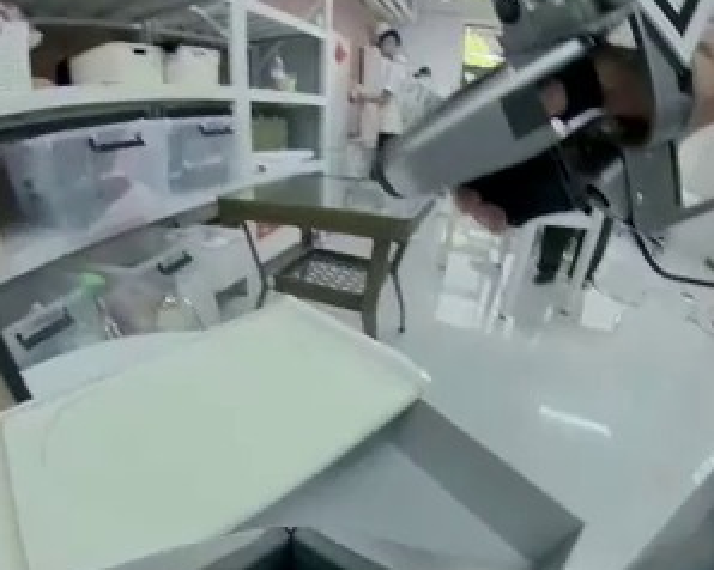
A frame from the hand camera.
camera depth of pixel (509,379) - 1.465 metres
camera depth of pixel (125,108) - 1.373 metres
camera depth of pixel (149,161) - 1.025 metres
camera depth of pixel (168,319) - 1.056 metres
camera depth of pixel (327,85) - 2.403 metres
